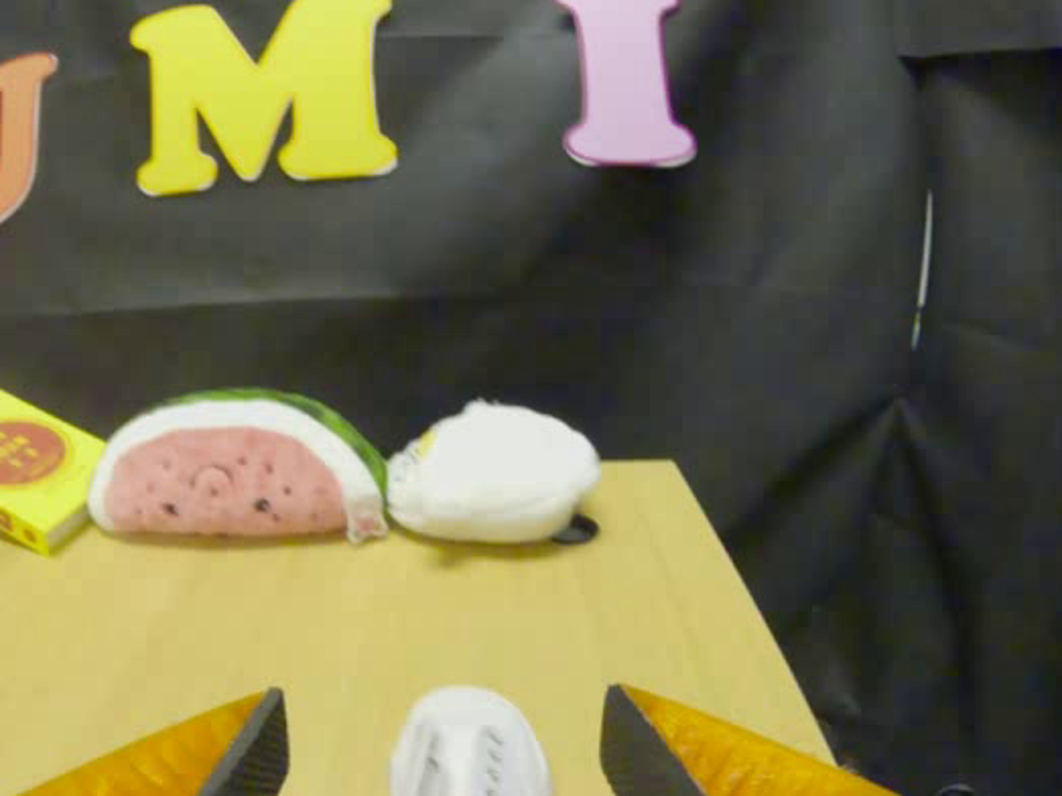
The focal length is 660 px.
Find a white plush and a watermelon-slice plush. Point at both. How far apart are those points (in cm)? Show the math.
White plush: pixel (494, 474), depth ≈ 56.3 cm
Watermelon-slice plush: pixel (238, 468), depth ≈ 57.4 cm
Gap in the image plane ≈ 23.2 cm
Depth gap = 57.4 − 56.3 = 1.1 cm
Distance = √(gap in the image plane² + depth gap²) = √(23.2² + 1.1²) = 23.2 cm
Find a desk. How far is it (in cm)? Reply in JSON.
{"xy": [277, 644], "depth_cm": 45.8}
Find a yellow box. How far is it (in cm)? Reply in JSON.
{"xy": [1, 466], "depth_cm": 58.3}
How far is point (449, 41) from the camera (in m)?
0.699
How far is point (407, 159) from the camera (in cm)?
75.6
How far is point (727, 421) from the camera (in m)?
0.880
